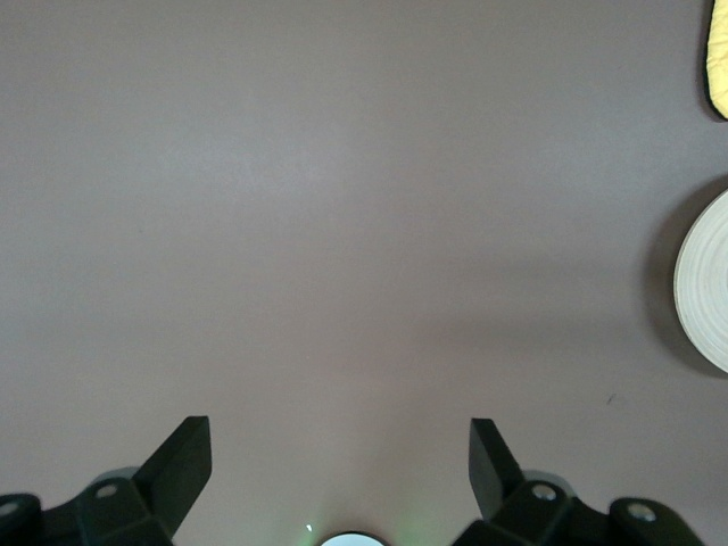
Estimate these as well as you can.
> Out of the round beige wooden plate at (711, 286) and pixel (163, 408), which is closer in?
Comparing the round beige wooden plate at (711, 286) and pixel (163, 408), the smaller distance from the camera belongs to the round beige wooden plate at (711, 286).
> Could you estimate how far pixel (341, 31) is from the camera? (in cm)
Looking through the camera, pixel (341, 31) is about 59.7 centimeters away.
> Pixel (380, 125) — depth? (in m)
The depth of pixel (380, 125) is 0.613 meters.
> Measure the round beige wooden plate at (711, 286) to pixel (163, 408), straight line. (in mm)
The real-world distance between the round beige wooden plate at (711, 286) and pixel (163, 408) is approximately 832 millimeters.
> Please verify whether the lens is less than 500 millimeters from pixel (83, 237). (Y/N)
N
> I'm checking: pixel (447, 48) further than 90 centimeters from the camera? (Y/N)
N
